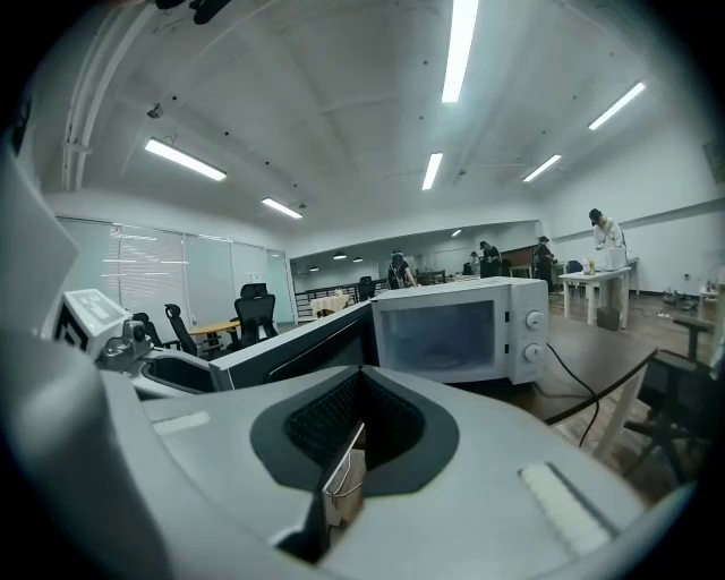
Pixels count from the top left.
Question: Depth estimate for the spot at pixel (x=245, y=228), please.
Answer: 400.0 cm

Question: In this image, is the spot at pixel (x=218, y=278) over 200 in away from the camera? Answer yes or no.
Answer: no

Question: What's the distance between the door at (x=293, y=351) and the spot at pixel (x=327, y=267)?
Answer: 577.5 cm

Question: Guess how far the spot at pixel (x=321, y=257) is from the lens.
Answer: 583.6 cm

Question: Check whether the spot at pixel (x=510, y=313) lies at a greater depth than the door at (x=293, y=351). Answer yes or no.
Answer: yes

